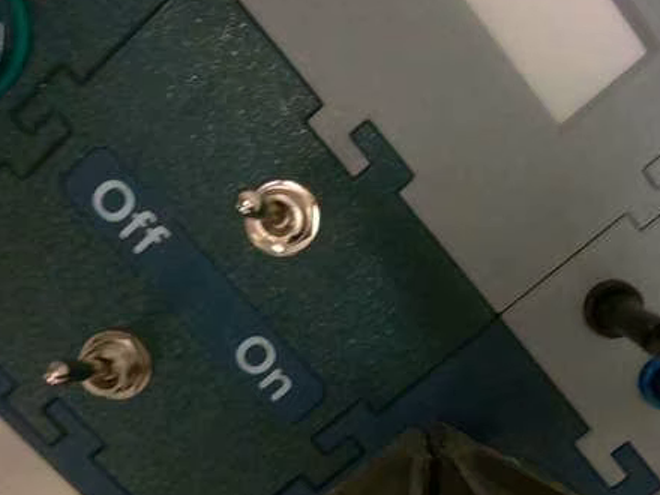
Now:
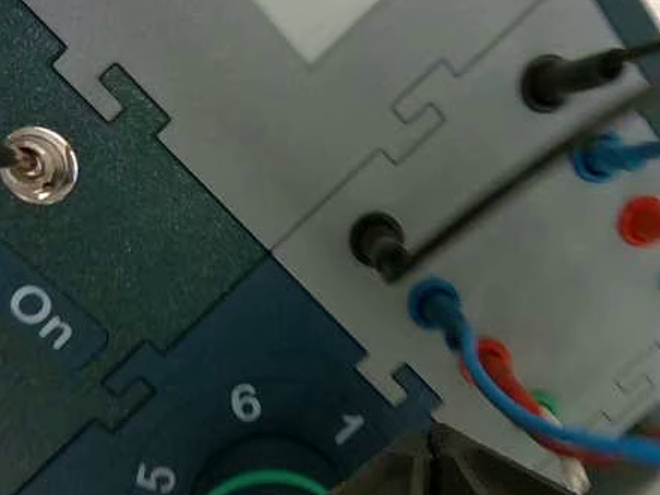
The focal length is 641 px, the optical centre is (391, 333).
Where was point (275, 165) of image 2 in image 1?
[514, 227]
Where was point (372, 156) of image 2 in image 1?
[617, 220]
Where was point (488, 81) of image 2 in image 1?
out of view
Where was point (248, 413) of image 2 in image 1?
hidden
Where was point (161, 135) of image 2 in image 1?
[403, 192]
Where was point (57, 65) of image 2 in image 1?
[312, 121]
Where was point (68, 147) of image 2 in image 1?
[312, 201]
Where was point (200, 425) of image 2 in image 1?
hidden
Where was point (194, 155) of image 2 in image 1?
[433, 213]
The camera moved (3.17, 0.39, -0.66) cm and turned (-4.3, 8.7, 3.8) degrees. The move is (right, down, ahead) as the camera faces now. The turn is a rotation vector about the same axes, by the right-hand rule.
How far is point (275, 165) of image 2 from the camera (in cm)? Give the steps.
Match in image 1: (514, 227)
Lens distortion: small
Corrected for the turn = (514, 227) rotated by (4.3, -8.7, -3.8) degrees = (408, 174)
Disparity in x = 408 - 275 = 133 px
Pixels from centre = 408 - 391 = 17 px
Depth = (focal length * move right - pixels from centre * move ahead) / disparity = (641 * 3.17 - 17 * (-0.66)) / 133 = (2031.97 - (-11.22)) / 133 = 2043.19 / 133 = 15.4 cm
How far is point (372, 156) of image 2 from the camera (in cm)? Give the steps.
Match in image 1: (617, 220)
Lens distortion: small
Corrected for the turn = (617, 220) rotated by (4.3, -8.7, -3.8) degrees = (506, 164)
Disparity in x = 506 - 372 = 134 px
Pixels from centre = 506 - 391 = 115 px
Depth = (focal length * move right - pixels from centre * move ahead) / disparity = (641 * 3.17 - 115 * (-0.66)) / 134 = (2031.97 - (-75.9)) / 134 = 2107.87 / 134 = 15.7 cm
